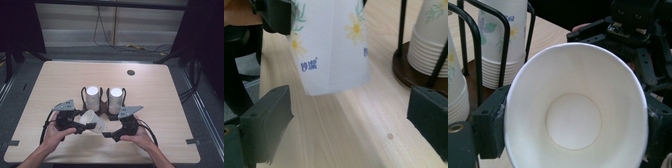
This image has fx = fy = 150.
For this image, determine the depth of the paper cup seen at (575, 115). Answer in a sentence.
Looking through the camera, the paper cup seen at (575, 115) is about 11.1 cm away.

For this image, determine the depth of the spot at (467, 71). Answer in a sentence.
Looking through the camera, the spot at (467, 71) is about 22.6 cm away.

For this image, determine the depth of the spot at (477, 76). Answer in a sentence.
Looking through the camera, the spot at (477, 76) is about 15.7 cm away.

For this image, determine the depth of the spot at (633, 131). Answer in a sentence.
Looking through the camera, the spot at (633, 131) is about 7.8 cm away.

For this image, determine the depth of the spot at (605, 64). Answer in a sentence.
Looking through the camera, the spot at (605, 64) is about 8.3 cm away.

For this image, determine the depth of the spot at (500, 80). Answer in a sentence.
Looking through the camera, the spot at (500, 80) is about 20.5 cm away.

